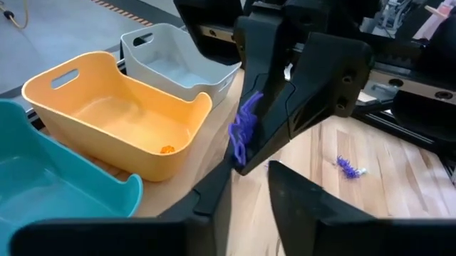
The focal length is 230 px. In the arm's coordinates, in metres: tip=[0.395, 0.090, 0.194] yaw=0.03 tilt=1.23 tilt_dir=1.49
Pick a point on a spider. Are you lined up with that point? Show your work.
Spider: at (244, 131)
Going straight down, the gripper lands at: (250, 171)
Offset right in the image ≈ -0.005 m
Offset up in the image ≈ 0.017 m
Image right, in the arm's axes = (cos(yaw), sin(yaw)) = (cos(0.03), sin(0.03)) = (1.000, 0.030)
Image up, in the arm's axes = (-sin(yaw), cos(yaw)) = (-0.030, 1.000)
Move = offset right × image right + offset up × image up = -0.005 × (1.000, 0.030) + 0.017 × (-0.030, 1.000) = (-0.006, 0.017) m
New position = tip + move = (0.395, 0.090) + (-0.006, 0.017) = (0.389, 0.107) m
Length of the move = √((-0.006)² + 0.017²) = 0.018 m
Lined up (within 0.02 m)? 0.018 < 0.02, so yes
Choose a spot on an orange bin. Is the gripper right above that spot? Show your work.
Orange bin: at (107, 107)
Going straight down, the gripper lands at: (250, 171)
Offset right in the image ≈ -0.166 m
Offset up in the image ≈ 0.238 m
Image right, in the arm's axes = (cos(yaw), sin(yaw)) = (cos(0.03), sin(0.03)) = (1.000, 0.030)
Image up, in the arm's axes = (-sin(yaw), cos(yaw)) = (-0.030, 1.000)
Move = offset right × image right + offset up × image up = -0.166 × (1.000, 0.030) + 0.238 × (-0.030, 1.000) = (-0.173, 0.233) m
New position = tip + move = (0.395, 0.090) + (-0.173, 0.233) = (0.222, 0.323) m
Length of the move = √((-0.173)² + 0.233²) = 0.290 m
Lined up (within 0.02 m)? 0.290 ≥ 0.02, so no
